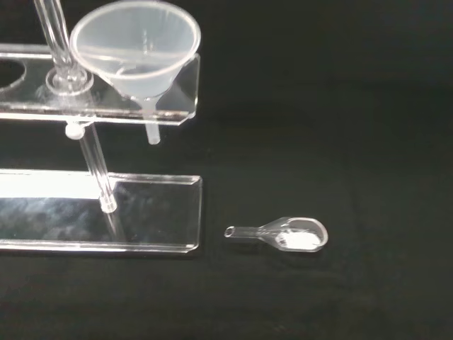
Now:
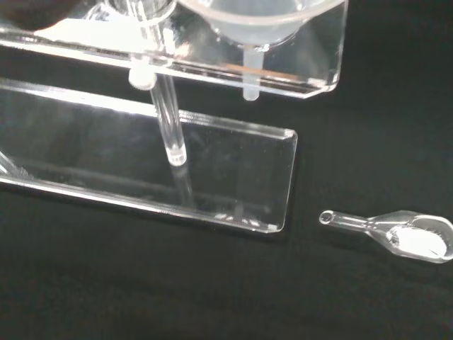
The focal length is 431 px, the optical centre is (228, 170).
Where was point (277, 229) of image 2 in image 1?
[193, 246]
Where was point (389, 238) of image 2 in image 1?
[278, 241]
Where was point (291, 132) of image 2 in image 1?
[197, 178]
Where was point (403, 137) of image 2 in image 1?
[280, 171]
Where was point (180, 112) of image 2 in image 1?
[109, 172]
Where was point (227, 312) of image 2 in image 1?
[160, 316]
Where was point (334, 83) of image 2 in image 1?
[195, 113]
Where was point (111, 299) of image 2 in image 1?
[62, 323]
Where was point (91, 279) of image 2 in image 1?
[44, 309]
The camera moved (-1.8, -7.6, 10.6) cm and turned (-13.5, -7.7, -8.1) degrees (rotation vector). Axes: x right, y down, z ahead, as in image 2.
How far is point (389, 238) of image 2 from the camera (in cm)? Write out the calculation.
Match in image 1: (278, 241)
Lens distortion: small
Without the rotation = (278, 241) rotated by (13.5, 7.7, 8.1) degrees = (334, 150)
Disparity in y = 150 - 238 = -88 px
Pixels from centre = 150 - 170 = -20 px
Depth = (focal length * move down - pixels from centre * move ahead) / disparity = (431 * (-7.6) - (-20) * 10.6) / (-88) = (-3275.6 - (-212)) / (-88) = -3063.6 / (-88) = 34.8 cm
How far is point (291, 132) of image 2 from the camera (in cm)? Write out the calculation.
Match in image 1: (197, 178)
Lens distortion: small
Without the rotation = (197, 178) rotated by (13.5, 7.7, 8.1) degrees = (262, 75)
Disparity in y = 75 - 132 = -57 px
Pixels from centre = 75 - 170 = -95 px
Depth = (focal length * move down - pixels from centre * move ahead) / disparity = (431 * (-7.6) - (-95) * 10.6) / (-57) = (-3275.6 - (-1007)) / (-57) = -2268.6 / (-57) = 39.8 cm
